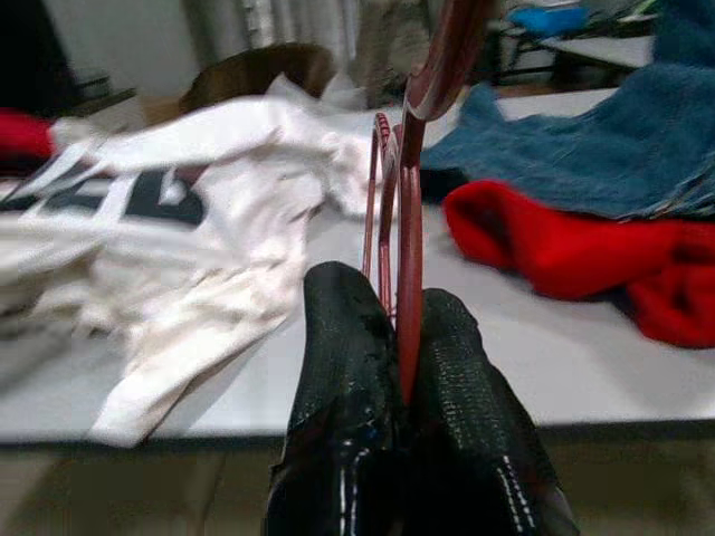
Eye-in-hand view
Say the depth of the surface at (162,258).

31.3 cm, roughly.

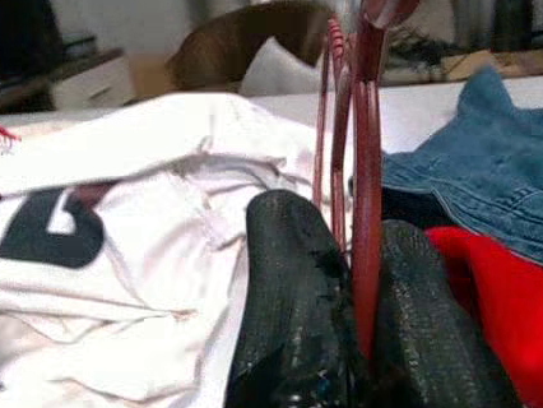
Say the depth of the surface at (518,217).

30.7 cm, roughly.

